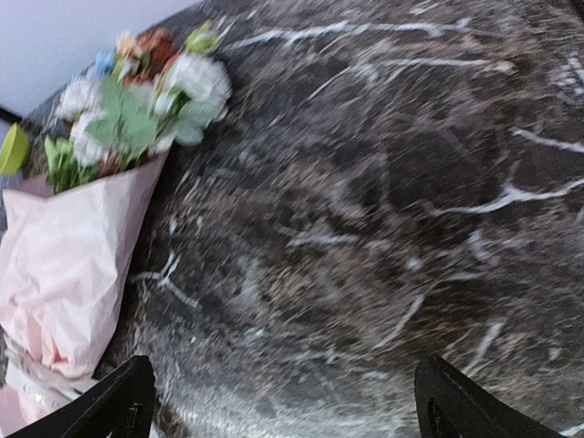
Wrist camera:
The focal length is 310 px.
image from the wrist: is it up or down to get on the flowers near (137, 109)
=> up
